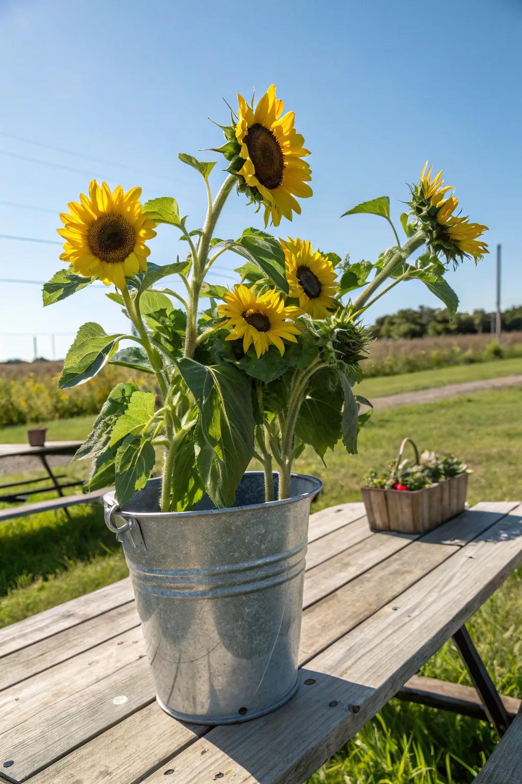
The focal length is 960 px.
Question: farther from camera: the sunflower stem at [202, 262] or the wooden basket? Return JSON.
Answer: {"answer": "wooden basket"}

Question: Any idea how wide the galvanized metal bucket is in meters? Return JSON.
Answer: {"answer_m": 0.30}

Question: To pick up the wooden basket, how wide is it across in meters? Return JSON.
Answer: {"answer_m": 0.24}

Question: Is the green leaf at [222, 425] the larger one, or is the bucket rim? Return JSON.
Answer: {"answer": "bucket rim"}

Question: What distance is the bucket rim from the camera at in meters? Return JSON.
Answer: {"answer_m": 1.20}

